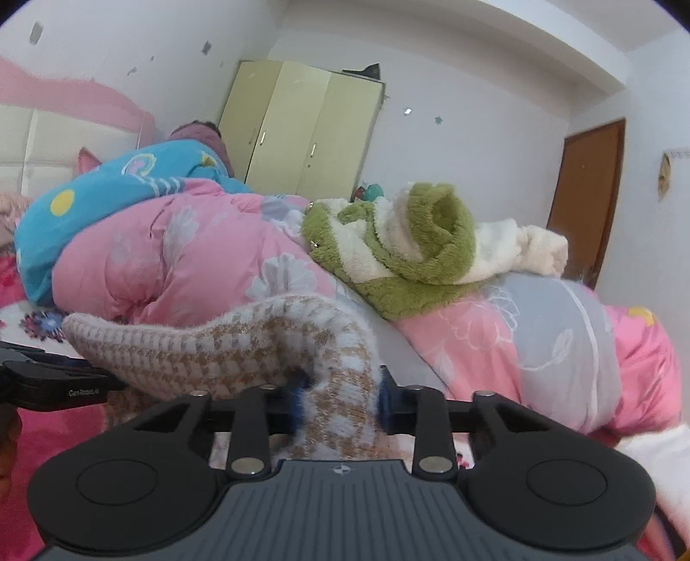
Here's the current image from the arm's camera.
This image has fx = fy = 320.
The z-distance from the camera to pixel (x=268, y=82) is 1.7 m.
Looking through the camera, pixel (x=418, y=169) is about 2.2 m away.
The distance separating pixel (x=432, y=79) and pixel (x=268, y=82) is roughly 1.2 m.
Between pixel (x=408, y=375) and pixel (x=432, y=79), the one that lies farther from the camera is pixel (x=432, y=79).
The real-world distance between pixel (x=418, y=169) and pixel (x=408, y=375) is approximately 2.1 m.
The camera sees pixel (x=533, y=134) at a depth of 2.0 m.
